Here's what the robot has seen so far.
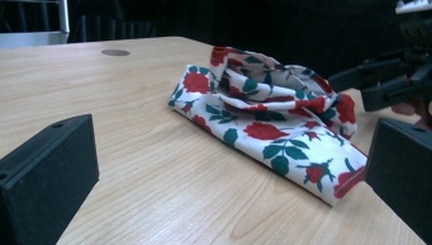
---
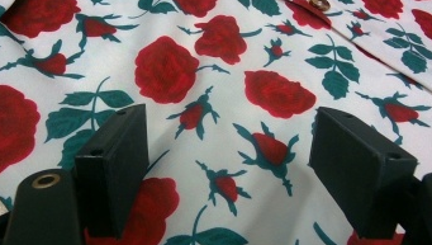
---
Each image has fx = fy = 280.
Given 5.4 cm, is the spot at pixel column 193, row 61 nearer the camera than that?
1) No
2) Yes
1) No
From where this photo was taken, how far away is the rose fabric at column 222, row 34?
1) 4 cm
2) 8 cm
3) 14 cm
3) 14 cm
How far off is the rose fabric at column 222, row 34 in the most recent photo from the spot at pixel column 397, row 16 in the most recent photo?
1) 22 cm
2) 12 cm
2) 12 cm
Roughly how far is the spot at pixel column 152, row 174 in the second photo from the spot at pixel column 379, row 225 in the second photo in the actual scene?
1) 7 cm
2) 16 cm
1) 7 cm
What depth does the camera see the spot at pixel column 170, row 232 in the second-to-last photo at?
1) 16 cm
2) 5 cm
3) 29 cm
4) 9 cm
1) 16 cm
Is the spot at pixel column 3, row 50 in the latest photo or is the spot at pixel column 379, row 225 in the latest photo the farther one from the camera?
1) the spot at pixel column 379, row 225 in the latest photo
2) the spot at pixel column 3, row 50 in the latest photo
2) the spot at pixel column 3, row 50 in the latest photo
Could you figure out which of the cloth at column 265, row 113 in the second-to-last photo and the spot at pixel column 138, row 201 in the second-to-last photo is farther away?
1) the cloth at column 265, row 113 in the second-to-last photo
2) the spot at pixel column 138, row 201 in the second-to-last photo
1) the cloth at column 265, row 113 in the second-to-last photo
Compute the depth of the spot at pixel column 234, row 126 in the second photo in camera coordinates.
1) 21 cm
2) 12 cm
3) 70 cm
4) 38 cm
2) 12 cm
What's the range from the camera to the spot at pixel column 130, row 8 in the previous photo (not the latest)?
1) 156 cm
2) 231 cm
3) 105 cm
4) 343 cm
3) 105 cm
